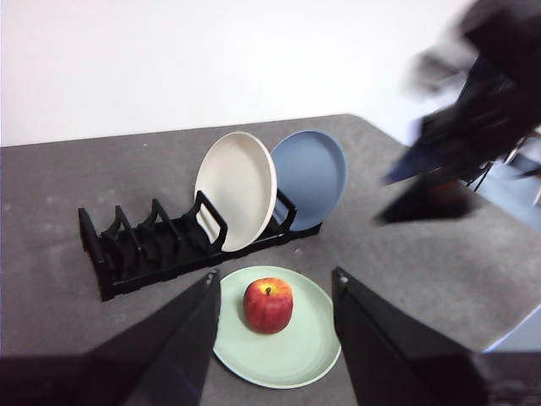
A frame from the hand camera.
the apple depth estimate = 522 mm
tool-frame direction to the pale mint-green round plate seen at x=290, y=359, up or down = down
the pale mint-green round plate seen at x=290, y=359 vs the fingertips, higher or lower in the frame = lower
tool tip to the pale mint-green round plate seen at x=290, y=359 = 434 mm
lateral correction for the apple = left
